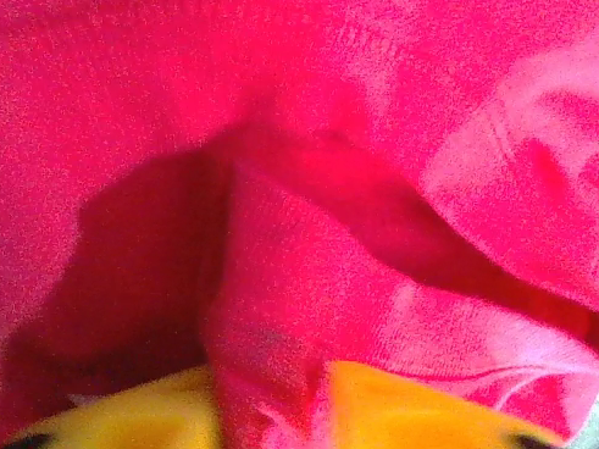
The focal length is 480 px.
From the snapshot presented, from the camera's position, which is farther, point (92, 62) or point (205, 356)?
point (205, 356)

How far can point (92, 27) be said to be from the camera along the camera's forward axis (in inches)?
2.61

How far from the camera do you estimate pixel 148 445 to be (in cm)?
6.7

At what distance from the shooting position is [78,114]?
0.227 feet

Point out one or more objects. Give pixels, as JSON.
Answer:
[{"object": "t-shirt", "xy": [389, 98]}]

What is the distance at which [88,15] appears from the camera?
0.215ft

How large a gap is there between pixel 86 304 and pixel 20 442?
24mm

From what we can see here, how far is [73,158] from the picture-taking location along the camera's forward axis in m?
0.071

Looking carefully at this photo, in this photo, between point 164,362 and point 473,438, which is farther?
point 164,362

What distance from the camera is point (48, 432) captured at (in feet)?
0.208

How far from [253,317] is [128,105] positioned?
0.138ft

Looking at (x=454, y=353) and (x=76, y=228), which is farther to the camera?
(x=454, y=353)

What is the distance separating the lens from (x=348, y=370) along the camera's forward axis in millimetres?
86

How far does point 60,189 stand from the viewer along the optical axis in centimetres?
7.1

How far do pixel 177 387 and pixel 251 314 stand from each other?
0.058 feet

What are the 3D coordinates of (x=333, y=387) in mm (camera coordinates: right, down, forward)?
(6, 27, 82)

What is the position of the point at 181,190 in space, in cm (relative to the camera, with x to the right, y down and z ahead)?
(-2.0, -0.6, 8.1)
